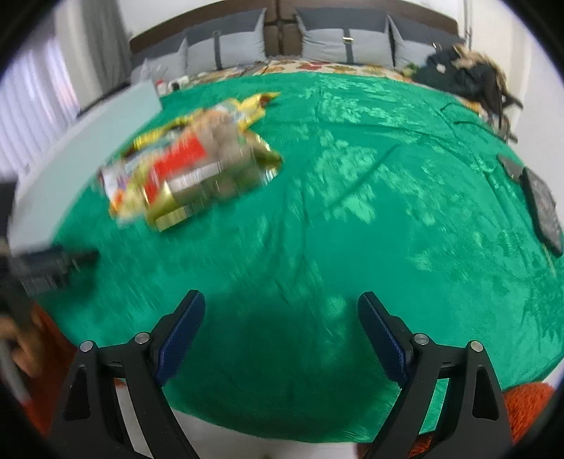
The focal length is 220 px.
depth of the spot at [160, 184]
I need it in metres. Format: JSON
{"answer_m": 0.151}

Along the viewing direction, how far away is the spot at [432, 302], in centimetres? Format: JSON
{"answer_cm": 11.7}

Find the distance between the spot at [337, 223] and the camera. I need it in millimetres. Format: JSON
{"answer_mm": 166}

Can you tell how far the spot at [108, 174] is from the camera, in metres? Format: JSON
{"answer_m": 0.200}

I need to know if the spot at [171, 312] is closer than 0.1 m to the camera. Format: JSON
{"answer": false}

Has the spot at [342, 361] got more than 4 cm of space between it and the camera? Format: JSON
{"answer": true}

